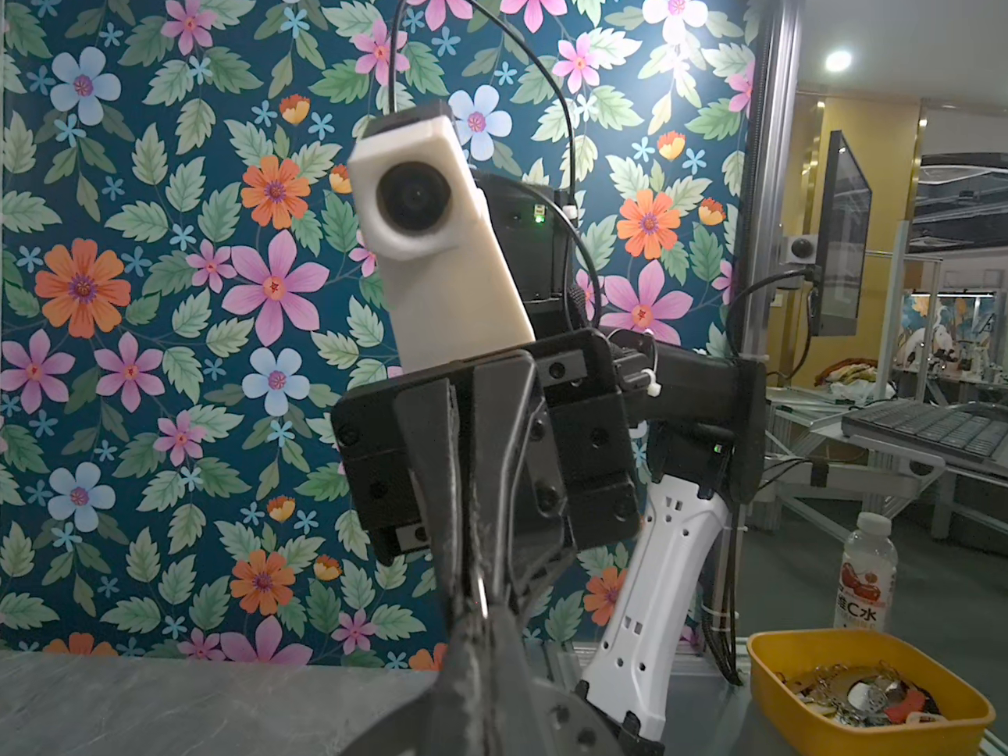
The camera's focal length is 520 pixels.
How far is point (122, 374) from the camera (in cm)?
70.5
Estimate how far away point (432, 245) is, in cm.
17.4
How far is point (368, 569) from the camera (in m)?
0.747
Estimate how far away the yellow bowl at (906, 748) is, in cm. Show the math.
Physical size ~ 26.1 cm
Opposite edges: (760, 707), (985, 698)
Size in pixels = sqrt((985 - 760)**2 + (707 - 698)**2) = 225 px
Depth = focal length * physical size / size in pixels = 520 * 26.1 / 225 = 60.3 cm
